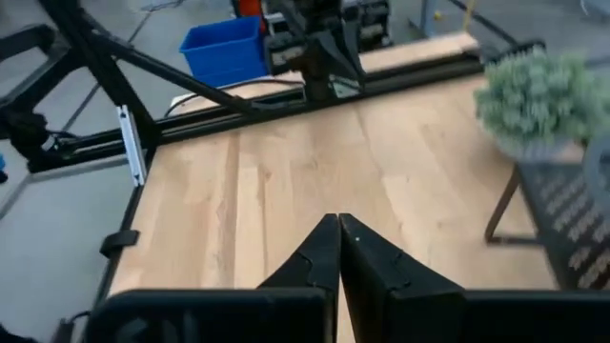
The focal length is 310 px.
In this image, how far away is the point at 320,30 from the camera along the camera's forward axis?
0.409 meters

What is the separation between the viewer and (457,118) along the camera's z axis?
544mm

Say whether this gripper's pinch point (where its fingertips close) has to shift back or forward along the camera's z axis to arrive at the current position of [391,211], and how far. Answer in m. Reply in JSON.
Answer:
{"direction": "forward", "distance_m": 0.331}

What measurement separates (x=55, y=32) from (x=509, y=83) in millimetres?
918

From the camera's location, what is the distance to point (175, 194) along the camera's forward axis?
541 mm

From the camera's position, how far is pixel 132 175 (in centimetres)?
57.2

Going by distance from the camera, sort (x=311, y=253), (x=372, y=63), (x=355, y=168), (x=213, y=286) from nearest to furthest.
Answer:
1. (x=311, y=253)
2. (x=213, y=286)
3. (x=355, y=168)
4. (x=372, y=63)

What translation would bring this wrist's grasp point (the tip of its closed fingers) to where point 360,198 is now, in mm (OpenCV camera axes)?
(71, 21, 355)

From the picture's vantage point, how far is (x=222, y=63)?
215.6 cm

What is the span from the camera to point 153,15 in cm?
382.2

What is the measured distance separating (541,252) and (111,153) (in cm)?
76.7

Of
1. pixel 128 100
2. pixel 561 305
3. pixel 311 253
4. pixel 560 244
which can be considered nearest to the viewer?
pixel 561 305

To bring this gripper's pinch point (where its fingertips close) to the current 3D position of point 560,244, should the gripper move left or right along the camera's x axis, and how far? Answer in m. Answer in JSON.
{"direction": "right", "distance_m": 0.184}

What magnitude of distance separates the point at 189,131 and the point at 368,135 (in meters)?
0.366

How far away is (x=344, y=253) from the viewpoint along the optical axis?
0.280 feet

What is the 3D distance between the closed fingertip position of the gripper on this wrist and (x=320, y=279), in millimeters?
49

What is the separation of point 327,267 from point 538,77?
43.6 centimetres

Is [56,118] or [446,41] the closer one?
[446,41]

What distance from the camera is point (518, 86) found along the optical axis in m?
0.385

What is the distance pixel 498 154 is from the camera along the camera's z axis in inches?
18.64

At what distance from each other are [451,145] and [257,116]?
370 millimetres

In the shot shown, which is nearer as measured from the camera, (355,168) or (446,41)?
(355,168)

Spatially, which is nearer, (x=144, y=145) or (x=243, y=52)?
(x=144, y=145)

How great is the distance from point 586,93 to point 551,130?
0.051m

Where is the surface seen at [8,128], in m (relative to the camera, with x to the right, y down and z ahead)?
(-0.570, -0.084, 0.581)

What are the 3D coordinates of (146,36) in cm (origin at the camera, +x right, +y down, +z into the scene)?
(-175.6, -148.7, 333.5)

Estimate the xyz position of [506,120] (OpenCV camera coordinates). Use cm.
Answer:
(25.5, -6.6, 38.8)
